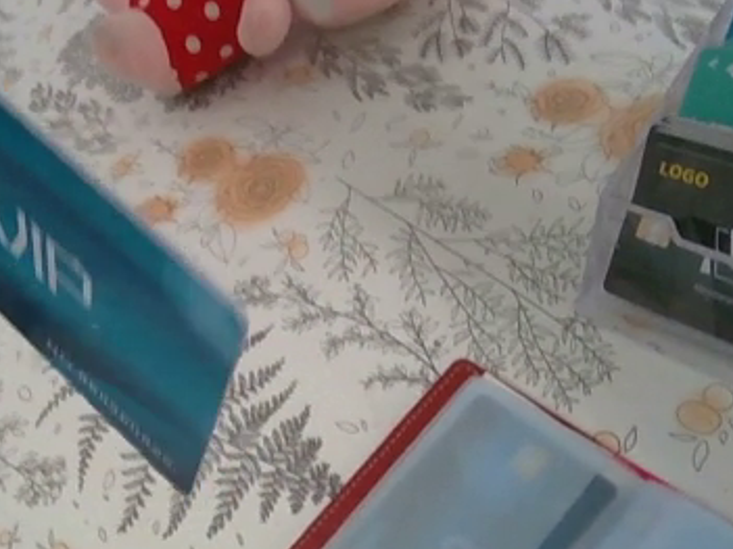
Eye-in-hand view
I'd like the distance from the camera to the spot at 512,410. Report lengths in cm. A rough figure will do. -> 29 cm
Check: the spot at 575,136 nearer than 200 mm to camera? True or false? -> False
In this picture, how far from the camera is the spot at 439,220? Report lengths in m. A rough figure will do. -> 0.36 m
